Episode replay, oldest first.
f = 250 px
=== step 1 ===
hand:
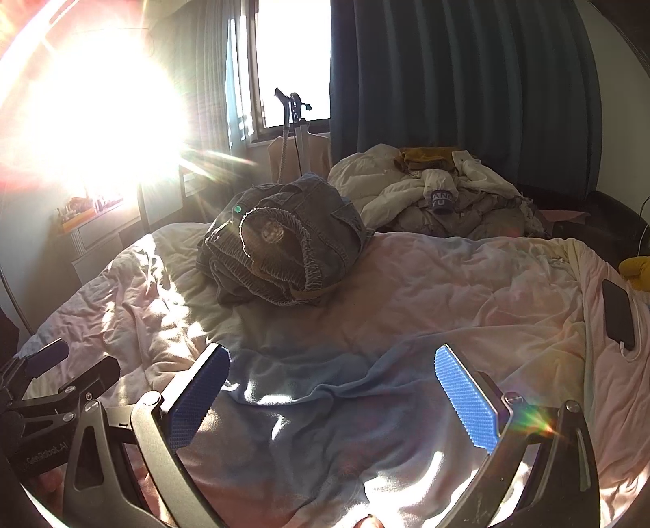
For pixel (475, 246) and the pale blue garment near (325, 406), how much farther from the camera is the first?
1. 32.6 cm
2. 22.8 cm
2. 22.8 cm
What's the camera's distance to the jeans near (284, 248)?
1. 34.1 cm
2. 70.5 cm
1. 34.1 cm
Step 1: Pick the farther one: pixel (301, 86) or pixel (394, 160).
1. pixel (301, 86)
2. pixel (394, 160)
1. pixel (301, 86)
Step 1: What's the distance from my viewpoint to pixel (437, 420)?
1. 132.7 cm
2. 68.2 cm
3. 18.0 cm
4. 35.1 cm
3. 18.0 cm
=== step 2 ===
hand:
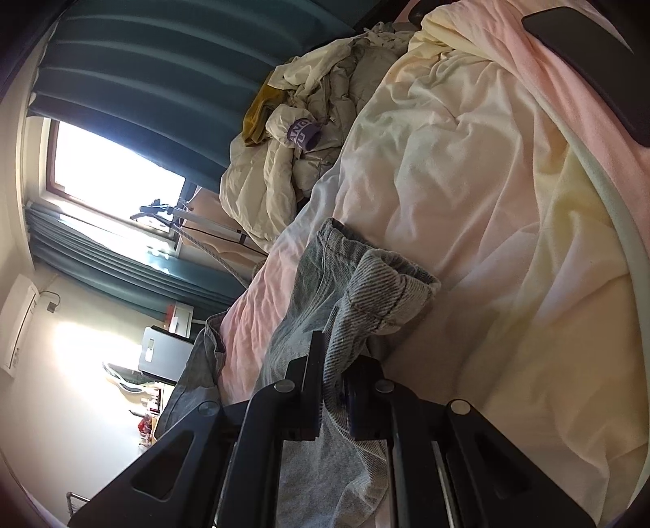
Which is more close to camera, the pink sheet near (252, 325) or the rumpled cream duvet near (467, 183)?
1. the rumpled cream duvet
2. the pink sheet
1. the rumpled cream duvet
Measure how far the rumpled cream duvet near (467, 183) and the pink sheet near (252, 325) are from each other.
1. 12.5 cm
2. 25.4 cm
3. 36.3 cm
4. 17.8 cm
3. 36.3 cm
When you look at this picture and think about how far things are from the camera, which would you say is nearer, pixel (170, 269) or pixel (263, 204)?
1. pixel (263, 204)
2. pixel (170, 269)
1. pixel (263, 204)
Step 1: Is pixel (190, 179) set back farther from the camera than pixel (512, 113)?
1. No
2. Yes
2. Yes
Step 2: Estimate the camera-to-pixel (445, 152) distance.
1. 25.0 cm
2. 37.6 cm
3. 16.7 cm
3. 16.7 cm
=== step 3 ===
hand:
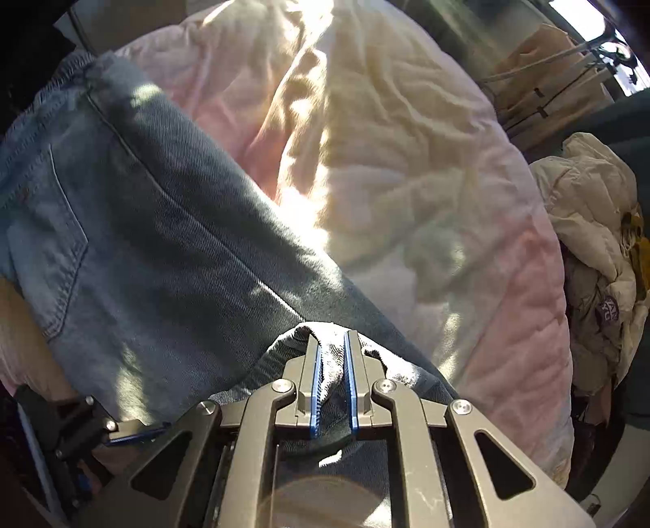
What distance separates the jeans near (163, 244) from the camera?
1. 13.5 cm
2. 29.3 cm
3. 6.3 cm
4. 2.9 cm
1. 13.5 cm
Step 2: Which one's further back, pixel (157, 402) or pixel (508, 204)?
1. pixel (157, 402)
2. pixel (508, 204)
1. pixel (157, 402)
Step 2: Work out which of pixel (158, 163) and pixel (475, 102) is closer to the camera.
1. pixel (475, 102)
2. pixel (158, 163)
1. pixel (475, 102)
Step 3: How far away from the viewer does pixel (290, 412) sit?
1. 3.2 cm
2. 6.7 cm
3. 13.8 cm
2. 6.7 cm
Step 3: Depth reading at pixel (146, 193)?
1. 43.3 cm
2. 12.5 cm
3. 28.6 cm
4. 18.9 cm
2. 12.5 cm
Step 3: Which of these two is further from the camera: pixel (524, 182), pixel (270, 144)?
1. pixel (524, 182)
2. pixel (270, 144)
1. pixel (524, 182)
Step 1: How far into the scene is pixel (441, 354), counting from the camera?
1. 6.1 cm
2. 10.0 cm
2. 10.0 cm
